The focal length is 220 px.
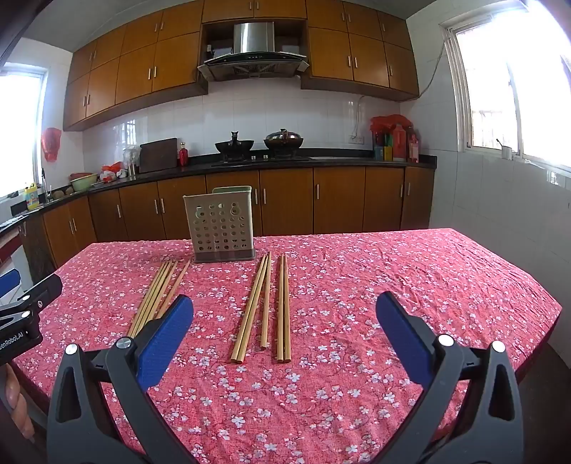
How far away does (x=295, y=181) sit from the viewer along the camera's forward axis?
4.910 feet

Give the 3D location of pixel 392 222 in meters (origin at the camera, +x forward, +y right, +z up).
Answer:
(1.702, 0.902, 0.079)

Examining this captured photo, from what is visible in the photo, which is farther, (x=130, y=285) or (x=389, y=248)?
(x=389, y=248)

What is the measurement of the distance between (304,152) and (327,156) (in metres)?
0.22

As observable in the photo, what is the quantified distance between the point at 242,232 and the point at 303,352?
0.867ft

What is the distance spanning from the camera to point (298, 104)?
180.7cm

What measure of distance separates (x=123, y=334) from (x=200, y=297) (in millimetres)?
142

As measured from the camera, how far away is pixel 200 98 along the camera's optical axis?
5.467 ft

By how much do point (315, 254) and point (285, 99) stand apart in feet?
6.01

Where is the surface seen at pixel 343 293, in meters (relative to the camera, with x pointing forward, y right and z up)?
(0.328, 0.091, -0.096)

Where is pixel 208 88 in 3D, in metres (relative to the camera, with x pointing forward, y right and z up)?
(1.636, -0.712, 1.325)

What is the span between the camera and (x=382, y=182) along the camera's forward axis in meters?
1.57

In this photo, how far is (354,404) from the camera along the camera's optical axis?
0.15 m

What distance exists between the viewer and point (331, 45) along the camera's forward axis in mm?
1320

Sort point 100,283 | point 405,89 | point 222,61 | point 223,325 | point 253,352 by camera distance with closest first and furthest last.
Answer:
1. point 253,352
2. point 223,325
3. point 100,283
4. point 222,61
5. point 405,89

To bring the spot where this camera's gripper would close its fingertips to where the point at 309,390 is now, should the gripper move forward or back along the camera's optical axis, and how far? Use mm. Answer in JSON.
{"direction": "forward", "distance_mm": 46}

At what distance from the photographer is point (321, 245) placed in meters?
0.51

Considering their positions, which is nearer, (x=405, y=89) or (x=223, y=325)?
(x=223, y=325)

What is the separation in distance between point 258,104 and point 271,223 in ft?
3.70

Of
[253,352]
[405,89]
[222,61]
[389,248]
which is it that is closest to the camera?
[253,352]

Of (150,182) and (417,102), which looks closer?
(150,182)

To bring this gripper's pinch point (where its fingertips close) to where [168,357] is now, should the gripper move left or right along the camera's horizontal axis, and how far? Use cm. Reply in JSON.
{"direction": "left", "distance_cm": 5.2}

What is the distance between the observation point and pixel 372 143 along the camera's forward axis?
1.98 metres

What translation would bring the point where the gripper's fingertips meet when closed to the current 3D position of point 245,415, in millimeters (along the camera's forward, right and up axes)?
(18, -37, -132)

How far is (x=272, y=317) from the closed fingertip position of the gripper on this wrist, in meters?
0.17

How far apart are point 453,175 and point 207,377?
198.2 centimetres

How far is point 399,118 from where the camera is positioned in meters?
1.76
